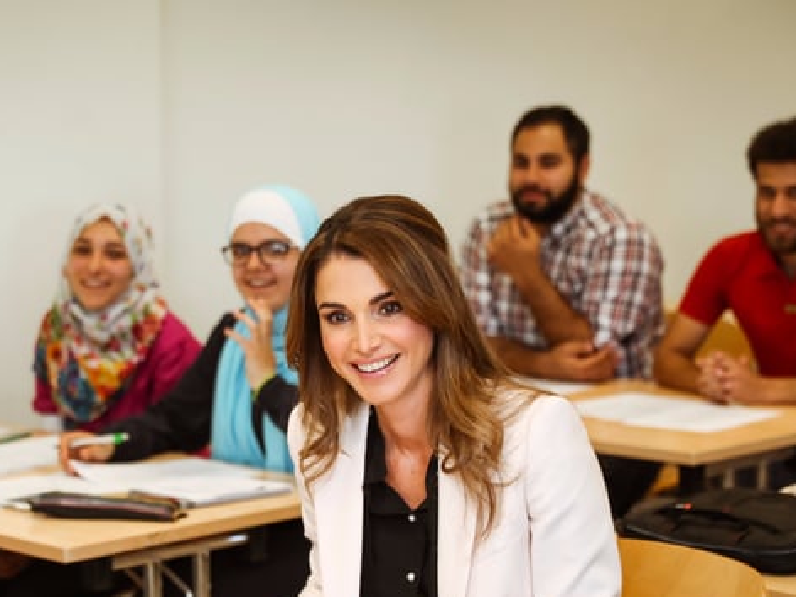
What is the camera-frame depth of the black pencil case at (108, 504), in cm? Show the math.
Edge pixels: (9, 503), (185, 507)
True size across the view ≈ 33.9 cm
Size in pixels = √((185 − 9)² + (507 − 503)²) = 176 px
Focal length ≈ 1640 px
Depth = focal length × true size ÷ size in pixels = 1640 × 33.9 ÷ 176 = 315.9 cm
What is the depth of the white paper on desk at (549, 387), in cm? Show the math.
Edge pixels: (516, 381), (589, 389)
True size across the view ≈ 21.1 cm
Size in pixels = √((589 − 516)² + (389 − 381)²) = 73 px
Depth = focal length × true size ÷ size in pixels = 1640 × 21.1 ÷ 73 = 474.0 cm
